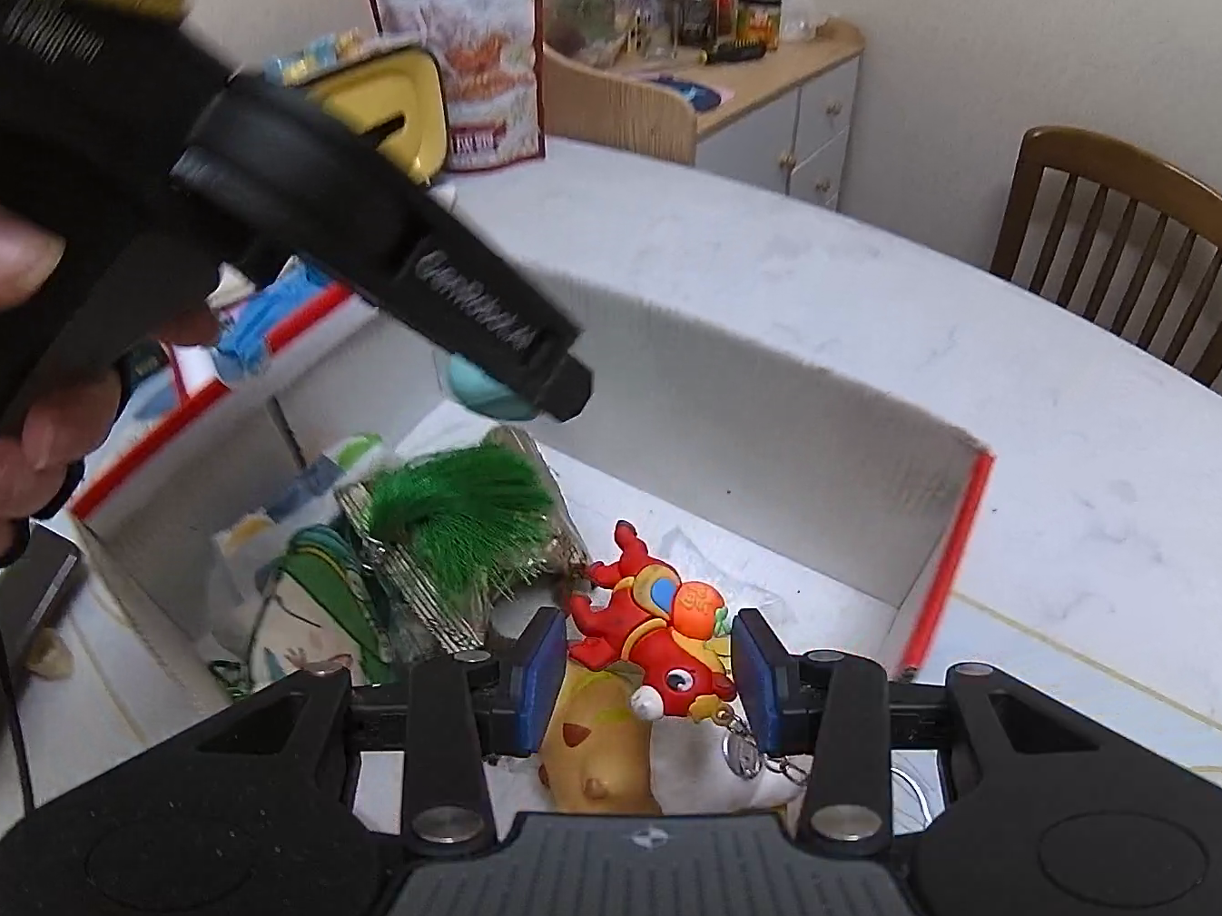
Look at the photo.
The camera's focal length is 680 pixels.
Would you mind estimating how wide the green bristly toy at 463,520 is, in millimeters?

62 millimeters

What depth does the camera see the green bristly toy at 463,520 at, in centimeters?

24.9 centimeters

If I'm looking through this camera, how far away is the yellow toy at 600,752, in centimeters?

19.8 centimeters

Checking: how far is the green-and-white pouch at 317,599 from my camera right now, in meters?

0.209 meters

